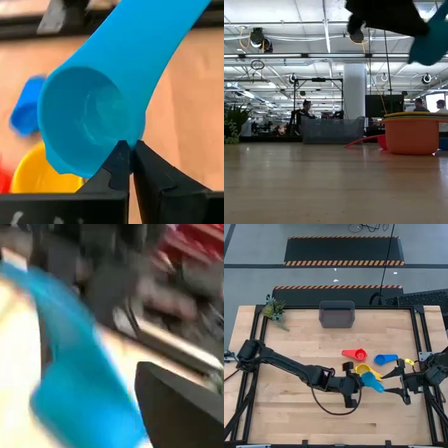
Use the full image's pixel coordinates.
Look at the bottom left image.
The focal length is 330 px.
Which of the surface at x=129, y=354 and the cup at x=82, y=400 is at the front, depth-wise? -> Pretty sure it's the cup at x=82, y=400.
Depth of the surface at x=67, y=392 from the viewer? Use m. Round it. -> I'd estimate 0.13 m.
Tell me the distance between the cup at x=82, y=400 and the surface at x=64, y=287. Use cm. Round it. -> Just about 8 cm.
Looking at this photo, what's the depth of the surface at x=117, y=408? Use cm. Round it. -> I'd say 14 cm.
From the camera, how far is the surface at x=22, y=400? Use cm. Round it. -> 39 cm from the camera.
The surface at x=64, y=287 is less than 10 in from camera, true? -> yes
